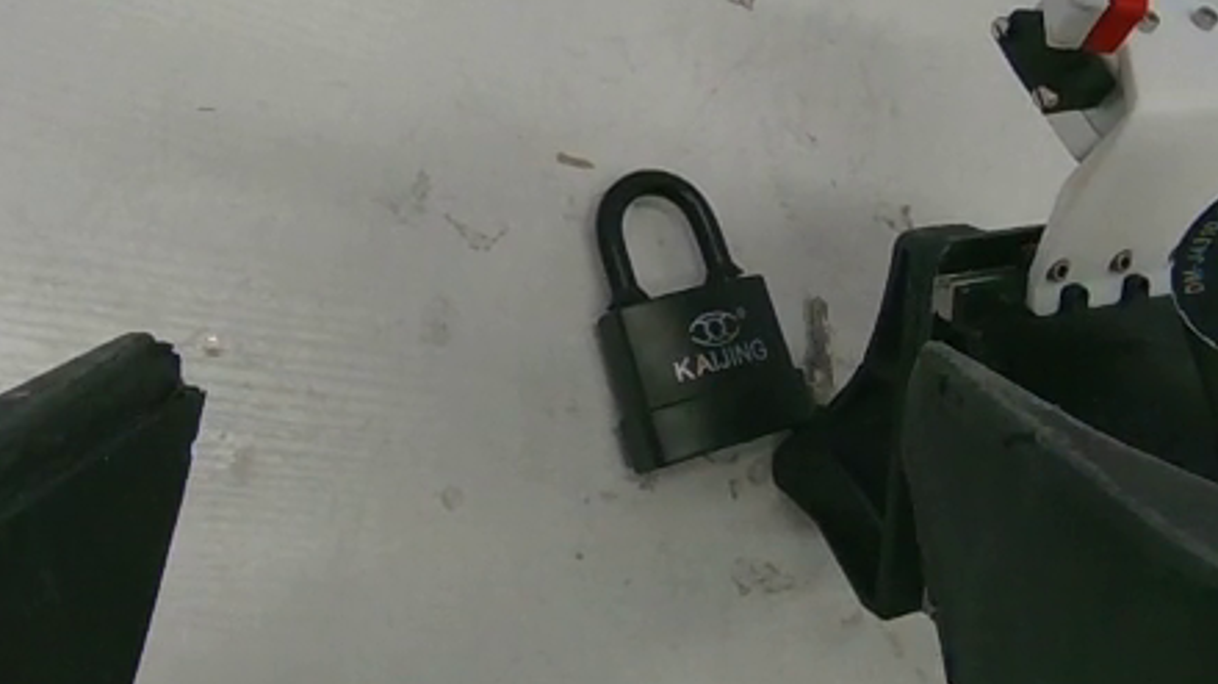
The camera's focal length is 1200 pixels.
A grasp on the black padlock requires a jaw opening of about 5.3 cm.
